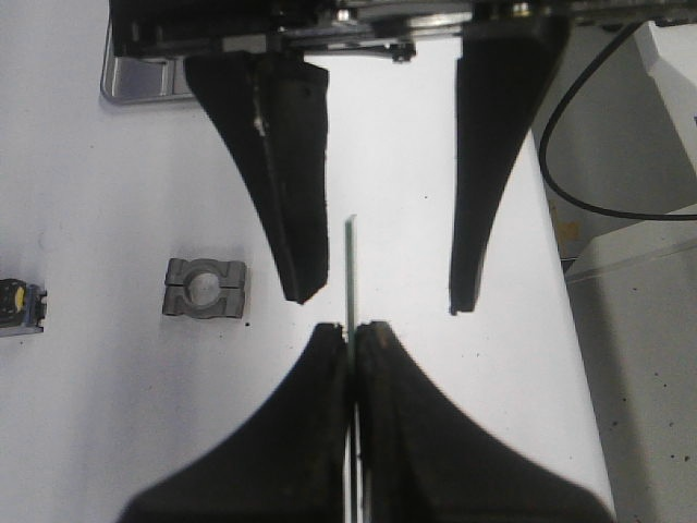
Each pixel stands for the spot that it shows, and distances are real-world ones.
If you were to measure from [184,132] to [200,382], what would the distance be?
0.622ft

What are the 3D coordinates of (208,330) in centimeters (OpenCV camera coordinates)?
(-9.4, 6.2, 35.8)

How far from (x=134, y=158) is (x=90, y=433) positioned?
0.20 m

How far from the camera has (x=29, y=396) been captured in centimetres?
35.1

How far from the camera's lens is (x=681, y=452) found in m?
0.62

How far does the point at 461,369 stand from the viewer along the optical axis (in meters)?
0.34

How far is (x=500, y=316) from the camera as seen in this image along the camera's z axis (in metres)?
0.35

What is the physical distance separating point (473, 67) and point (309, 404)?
0.08m

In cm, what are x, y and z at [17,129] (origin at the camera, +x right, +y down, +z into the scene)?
(-26.1, -8.5, 42.4)

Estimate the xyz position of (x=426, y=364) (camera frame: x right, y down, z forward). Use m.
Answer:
(0.049, 0.081, 0.341)

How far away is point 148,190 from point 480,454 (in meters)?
0.38

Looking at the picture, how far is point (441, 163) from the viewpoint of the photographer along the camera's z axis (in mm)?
389

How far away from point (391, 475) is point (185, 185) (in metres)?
0.35

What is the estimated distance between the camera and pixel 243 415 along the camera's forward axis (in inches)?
13.30

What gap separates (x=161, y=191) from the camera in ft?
1.30

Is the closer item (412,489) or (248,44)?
(412,489)

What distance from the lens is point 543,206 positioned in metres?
0.37

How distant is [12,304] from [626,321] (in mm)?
653

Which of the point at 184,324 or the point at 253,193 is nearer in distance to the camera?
the point at 253,193

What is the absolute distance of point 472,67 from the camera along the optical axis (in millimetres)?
116

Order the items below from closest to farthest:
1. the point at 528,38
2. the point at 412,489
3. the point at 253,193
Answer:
1. the point at 412,489
2. the point at 528,38
3. the point at 253,193

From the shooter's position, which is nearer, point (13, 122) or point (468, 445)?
point (468, 445)

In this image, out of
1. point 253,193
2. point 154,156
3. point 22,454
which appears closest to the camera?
point 253,193
